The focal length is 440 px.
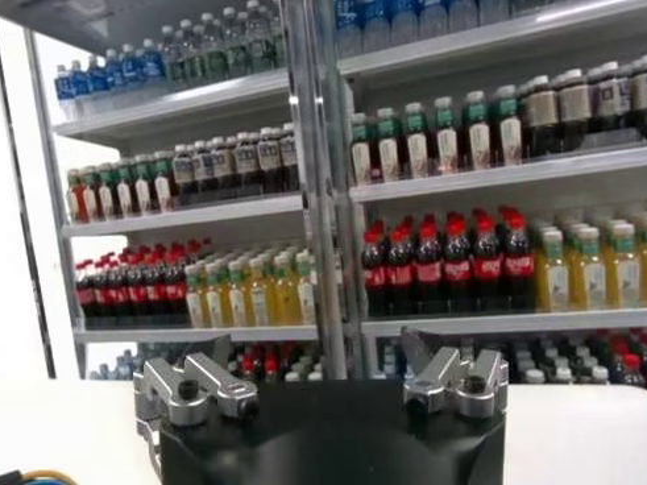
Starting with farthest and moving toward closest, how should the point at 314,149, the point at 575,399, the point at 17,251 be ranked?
the point at 17,251, the point at 314,149, the point at 575,399

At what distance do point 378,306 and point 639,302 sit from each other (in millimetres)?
593

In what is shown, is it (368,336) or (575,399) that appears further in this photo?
(368,336)

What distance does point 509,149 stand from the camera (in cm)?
107.6

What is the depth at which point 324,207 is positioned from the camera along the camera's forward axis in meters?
1.065

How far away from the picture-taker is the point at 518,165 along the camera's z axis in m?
1.070

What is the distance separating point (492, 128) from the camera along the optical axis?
3.631 feet

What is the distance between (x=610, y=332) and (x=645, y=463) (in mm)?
937

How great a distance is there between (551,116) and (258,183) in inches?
30.32

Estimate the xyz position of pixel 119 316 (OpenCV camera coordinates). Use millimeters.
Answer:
(-672, 244, 1403)

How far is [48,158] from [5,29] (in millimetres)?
634

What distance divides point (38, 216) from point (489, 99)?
7.424ft

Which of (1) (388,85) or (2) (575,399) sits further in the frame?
(1) (388,85)

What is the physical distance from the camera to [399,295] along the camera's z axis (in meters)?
1.154

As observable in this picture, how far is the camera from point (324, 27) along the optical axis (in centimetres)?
109.6

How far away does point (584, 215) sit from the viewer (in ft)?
3.989

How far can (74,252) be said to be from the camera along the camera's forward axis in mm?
2227

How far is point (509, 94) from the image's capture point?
107.5 cm

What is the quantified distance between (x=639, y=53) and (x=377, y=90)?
0.729 m

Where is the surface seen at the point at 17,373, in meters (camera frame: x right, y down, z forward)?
(-1.746, 0.748, 2.397)

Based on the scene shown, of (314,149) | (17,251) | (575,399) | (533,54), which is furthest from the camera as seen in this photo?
(17,251)

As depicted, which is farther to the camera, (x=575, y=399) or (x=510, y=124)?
(x=510, y=124)

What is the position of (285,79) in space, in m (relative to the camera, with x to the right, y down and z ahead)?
(-0.106, -0.446, 1.200)
